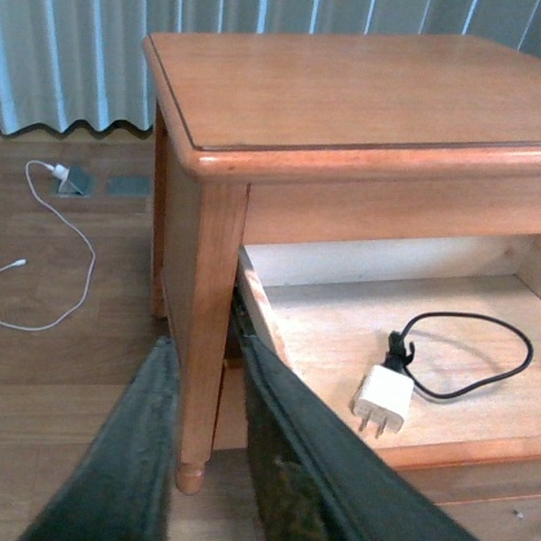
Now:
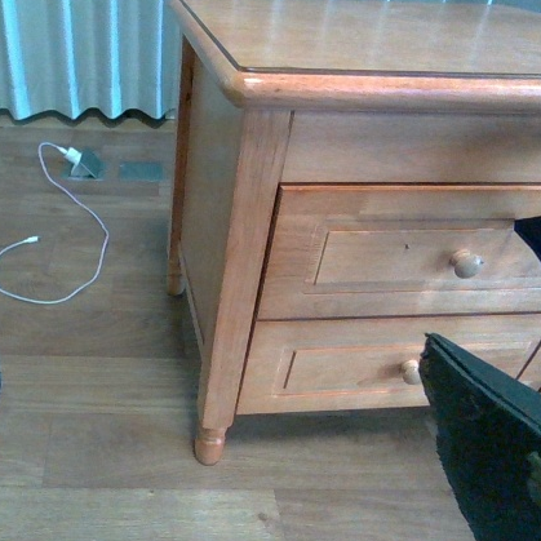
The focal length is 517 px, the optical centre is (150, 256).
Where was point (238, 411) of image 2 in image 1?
[214, 446]
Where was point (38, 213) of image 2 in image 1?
[25, 234]
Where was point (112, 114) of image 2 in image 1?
[100, 126]
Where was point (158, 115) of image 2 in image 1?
[145, 126]
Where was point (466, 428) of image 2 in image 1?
on the gripper
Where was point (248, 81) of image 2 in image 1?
[203, 160]
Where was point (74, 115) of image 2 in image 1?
[61, 128]
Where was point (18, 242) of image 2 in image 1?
[6, 265]
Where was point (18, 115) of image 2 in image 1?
[7, 129]
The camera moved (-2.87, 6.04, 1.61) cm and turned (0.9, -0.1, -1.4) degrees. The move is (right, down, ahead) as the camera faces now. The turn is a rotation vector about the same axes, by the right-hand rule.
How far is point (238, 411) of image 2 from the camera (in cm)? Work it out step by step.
Same point in image 1: (214, 446)
Lens distortion: small
Without the rotation = (214, 446) rotated by (-0.9, 0.1, 1.4) degrees = (211, 457)
Parallax in y = 457 − 411 = 46 px
Pixels from centre = 457 − 256 = 201 px
Depth = (focal length × move down − pixels from centre × move ahead) / parallax = (517 × 6.04 − 201 × 1.61) / 46 = (3122.68 − 323.61) / 46 = 2799.07 / 46 = 60.8 cm
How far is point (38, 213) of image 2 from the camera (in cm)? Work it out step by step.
Same point in image 1: (25, 234)
Lens distortion: small
Without the rotation = (25, 234) rotated by (-0.9, 0.1, 1.4) degrees = (27, 239)
Parallax in y = 239 − 213 = 26 px
Pixels from centre = 239 − 256 = -17 px
Depth = (focal length × move down − pixels from centre × move ahead) / parallax = (517 × 6.04 − (-17) × 1.61) / 26 = (3122.68 − (-27.37)) / 26 = 3150.05 / 26 = 121.2 cm
